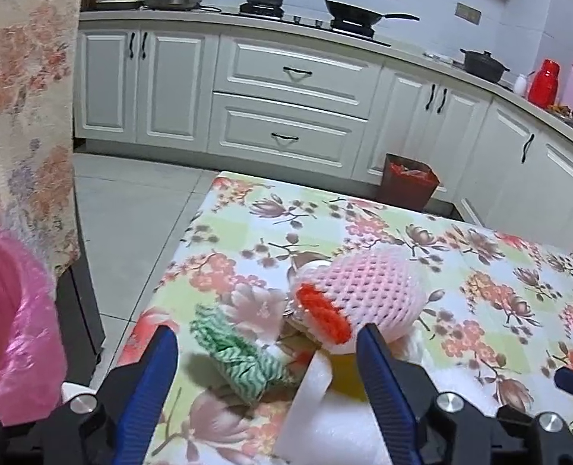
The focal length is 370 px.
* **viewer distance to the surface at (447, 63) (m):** 1.796
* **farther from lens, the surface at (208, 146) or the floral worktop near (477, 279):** surface at (208, 146)
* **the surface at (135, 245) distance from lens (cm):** 126.3
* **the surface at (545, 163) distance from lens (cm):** 110.3
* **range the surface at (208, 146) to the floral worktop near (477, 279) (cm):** 152.0
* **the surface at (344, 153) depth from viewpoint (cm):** 172.6
